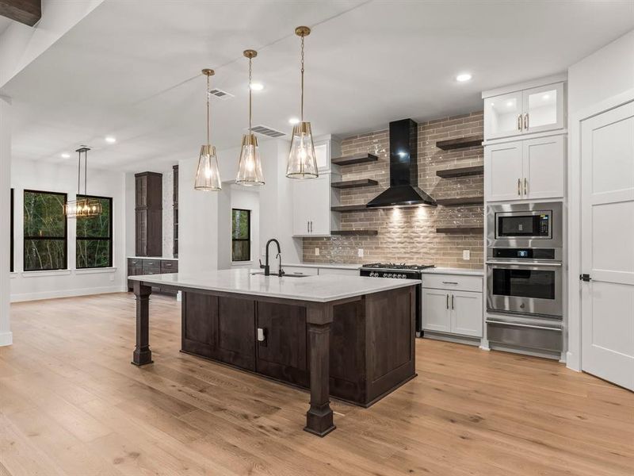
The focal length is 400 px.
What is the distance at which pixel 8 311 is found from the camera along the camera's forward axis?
472 cm

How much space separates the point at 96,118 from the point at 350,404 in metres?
4.96

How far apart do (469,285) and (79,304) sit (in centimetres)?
703

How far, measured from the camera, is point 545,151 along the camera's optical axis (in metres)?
4.07

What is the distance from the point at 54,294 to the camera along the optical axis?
8.34 m

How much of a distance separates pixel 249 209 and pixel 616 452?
8.96 metres

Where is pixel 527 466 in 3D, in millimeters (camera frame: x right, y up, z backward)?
(1109, -1201, -2098)

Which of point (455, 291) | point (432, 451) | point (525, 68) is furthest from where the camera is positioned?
point (455, 291)

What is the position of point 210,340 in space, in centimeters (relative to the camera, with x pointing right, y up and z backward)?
(-107, -103, -400)

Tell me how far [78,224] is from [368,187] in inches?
262

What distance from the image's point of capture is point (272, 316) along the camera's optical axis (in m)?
3.40

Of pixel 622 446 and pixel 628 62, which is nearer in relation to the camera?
pixel 622 446

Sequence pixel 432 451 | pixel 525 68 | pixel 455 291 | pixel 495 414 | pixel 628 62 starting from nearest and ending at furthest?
pixel 432 451, pixel 495 414, pixel 628 62, pixel 525 68, pixel 455 291

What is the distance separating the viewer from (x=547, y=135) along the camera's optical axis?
405cm

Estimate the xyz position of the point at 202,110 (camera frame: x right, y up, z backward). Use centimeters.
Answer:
(-145, 161, -503)

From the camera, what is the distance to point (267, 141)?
6469 mm

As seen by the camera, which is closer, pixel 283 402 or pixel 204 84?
pixel 283 402

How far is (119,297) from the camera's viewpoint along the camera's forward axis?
849 cm

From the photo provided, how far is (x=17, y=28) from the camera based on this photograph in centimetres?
394

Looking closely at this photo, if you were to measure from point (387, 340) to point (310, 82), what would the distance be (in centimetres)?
271

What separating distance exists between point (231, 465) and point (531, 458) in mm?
1621

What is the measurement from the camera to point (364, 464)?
2.11 meters

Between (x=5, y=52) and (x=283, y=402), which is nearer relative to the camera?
(x=283, y=402)
